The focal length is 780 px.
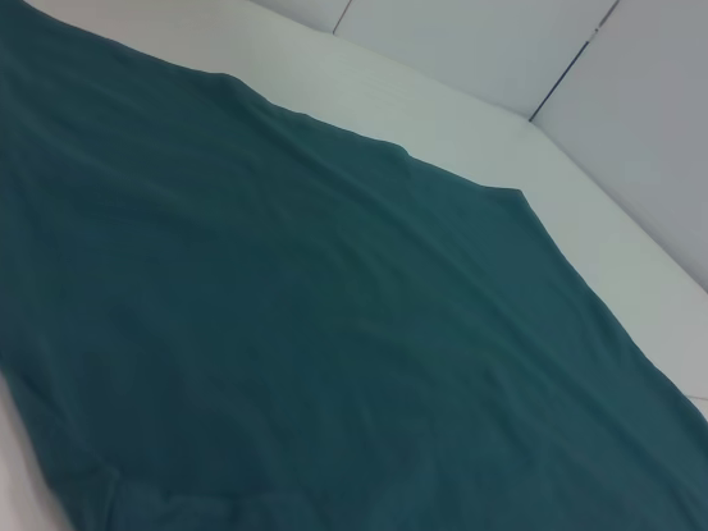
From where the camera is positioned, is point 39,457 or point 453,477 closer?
point 39,457

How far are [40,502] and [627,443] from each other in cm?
38.3

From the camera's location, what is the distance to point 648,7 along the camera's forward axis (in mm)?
1078

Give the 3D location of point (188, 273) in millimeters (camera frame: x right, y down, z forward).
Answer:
(-85, 4, 399)

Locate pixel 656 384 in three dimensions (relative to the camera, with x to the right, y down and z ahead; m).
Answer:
(0.231, 0.092, 0.612)

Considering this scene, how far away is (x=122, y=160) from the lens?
453 millimetres

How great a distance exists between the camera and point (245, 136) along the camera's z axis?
1.881 ft

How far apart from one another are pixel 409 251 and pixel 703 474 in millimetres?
246

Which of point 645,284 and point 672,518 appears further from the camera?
point 645,284

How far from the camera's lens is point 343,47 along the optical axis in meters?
0.95

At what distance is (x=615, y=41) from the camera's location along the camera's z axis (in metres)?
1.11

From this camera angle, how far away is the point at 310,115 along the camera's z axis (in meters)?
0.70

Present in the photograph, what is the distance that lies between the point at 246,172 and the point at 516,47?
2.263 feet

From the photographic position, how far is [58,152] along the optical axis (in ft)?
1.38

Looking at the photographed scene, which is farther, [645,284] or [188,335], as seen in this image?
[645,284]

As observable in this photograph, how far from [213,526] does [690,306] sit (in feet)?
2.38

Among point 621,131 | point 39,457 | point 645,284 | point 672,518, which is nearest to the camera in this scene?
point 39,457

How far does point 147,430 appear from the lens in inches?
11.78

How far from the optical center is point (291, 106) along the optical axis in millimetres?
693

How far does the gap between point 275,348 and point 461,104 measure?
0.74 metres

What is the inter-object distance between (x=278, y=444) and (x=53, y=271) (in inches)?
4.94

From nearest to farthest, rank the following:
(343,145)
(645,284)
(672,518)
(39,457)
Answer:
(39,457), (672,518), (343,145), (645,284)

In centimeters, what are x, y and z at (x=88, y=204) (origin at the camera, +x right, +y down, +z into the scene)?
(-13.7, -3.2, 39.9)
